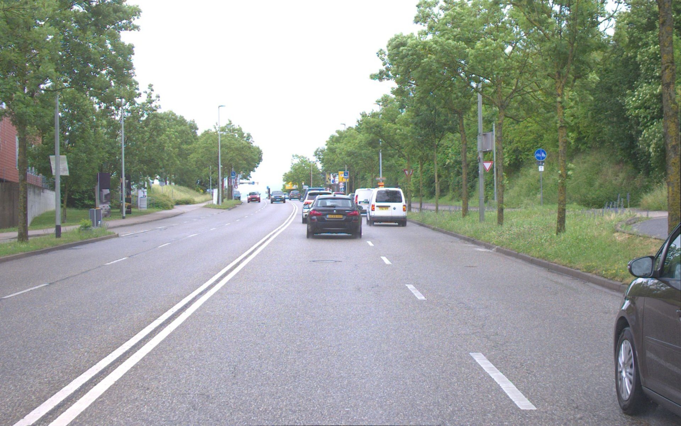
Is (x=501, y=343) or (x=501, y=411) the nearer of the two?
(x=501, y=411)

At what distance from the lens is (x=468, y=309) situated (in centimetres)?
1626

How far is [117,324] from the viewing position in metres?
14.5

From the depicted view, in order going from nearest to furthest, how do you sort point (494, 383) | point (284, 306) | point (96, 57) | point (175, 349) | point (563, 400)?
point (563, 400), point (494, 383), point (175, 349), point (284, 306), point (96, 57)

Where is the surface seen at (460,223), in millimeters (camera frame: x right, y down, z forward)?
(4800, 593, 47670)

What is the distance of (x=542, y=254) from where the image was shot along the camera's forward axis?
91.2ft

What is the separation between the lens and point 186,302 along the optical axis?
17.2m

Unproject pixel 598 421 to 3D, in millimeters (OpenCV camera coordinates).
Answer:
(1772, 1440, 8280)

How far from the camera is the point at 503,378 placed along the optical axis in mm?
10042

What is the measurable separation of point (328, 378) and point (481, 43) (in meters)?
31.2

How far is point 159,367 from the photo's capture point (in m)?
10.7

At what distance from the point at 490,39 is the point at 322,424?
32.5m

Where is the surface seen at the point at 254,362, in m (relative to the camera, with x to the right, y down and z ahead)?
(-0.75, 1.38, 10.97)

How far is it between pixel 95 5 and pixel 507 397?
103 ft

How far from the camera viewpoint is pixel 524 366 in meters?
10.9

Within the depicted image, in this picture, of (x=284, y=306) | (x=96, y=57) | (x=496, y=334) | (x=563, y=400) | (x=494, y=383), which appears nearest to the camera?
(x=563, y=400)

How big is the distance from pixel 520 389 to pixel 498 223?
33.3 metres

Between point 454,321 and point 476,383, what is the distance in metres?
4.67

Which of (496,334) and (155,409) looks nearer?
(155,409)

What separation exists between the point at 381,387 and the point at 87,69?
29495 mm

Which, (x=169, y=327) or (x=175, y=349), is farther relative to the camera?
(x=169, y=327)

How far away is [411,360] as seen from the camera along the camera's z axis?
11.3 meters

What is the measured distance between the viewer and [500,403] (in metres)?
9.08
